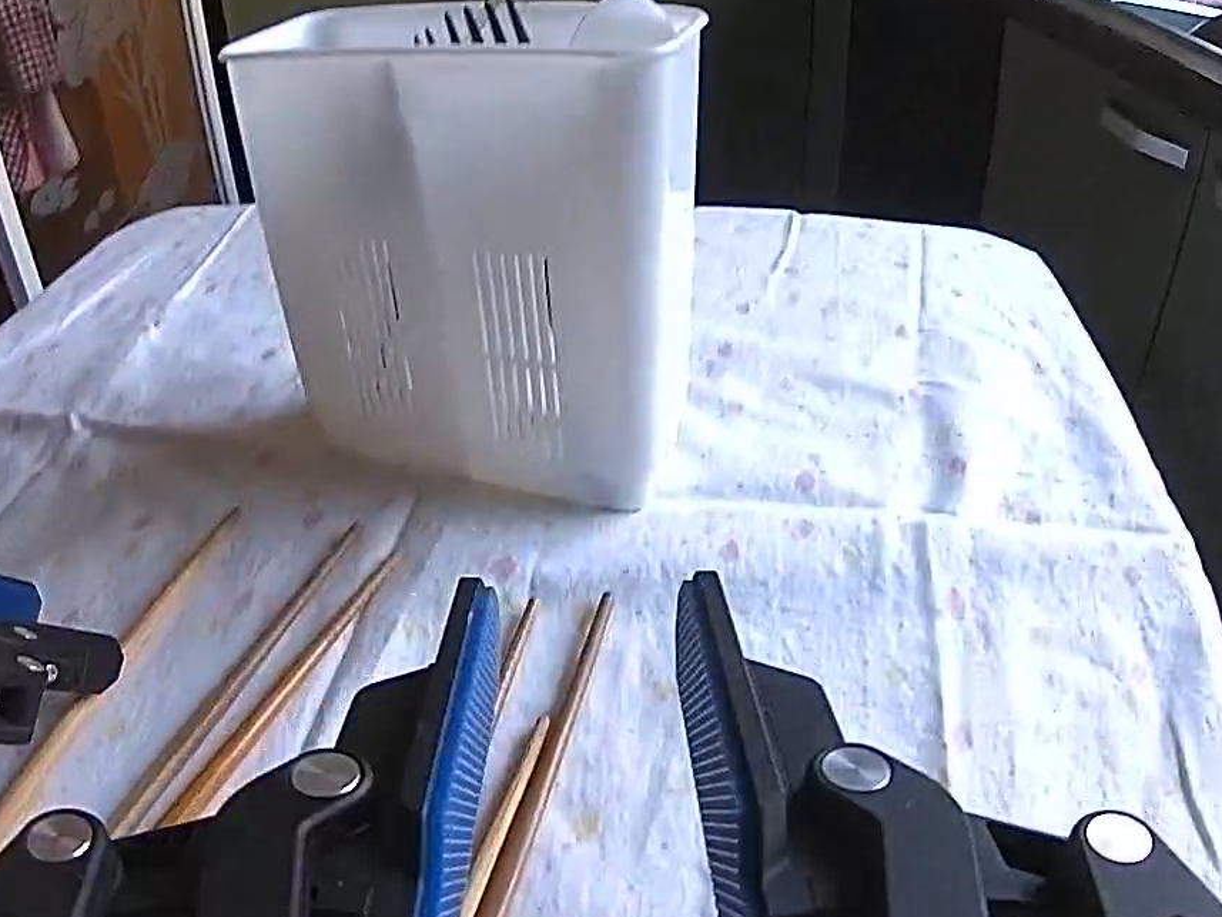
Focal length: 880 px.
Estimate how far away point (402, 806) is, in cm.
7.7
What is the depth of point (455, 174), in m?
0.24
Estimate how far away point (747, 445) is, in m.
0.33
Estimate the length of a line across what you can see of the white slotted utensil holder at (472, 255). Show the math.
Real size ≈ 16.7 cm
Edge pixels: (442, 476), (468, 0)
Apparent size = √((468 − 442)² + (476 − 0)²) = 477 px
